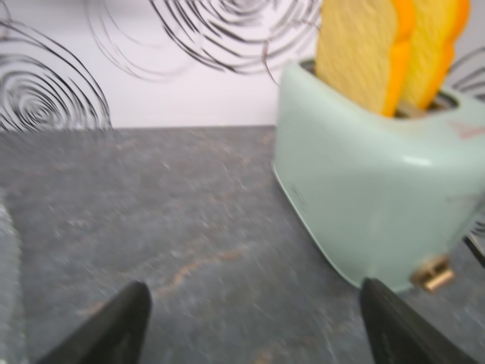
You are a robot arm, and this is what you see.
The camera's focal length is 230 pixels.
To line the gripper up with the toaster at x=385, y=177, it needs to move 3.5 inches to the right.
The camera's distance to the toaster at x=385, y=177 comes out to 6.1 inches.
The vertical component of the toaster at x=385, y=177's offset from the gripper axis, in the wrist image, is 0.4 inches up.
